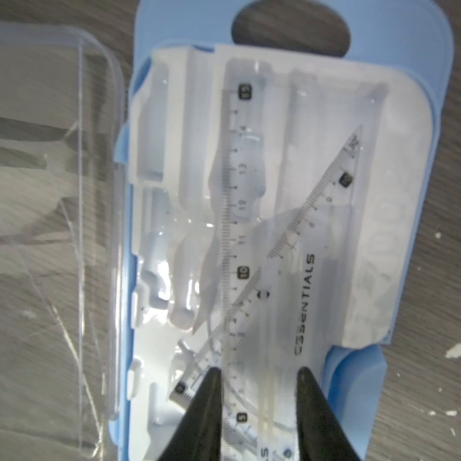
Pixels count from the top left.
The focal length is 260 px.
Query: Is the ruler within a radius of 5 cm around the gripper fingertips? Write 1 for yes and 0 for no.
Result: 1
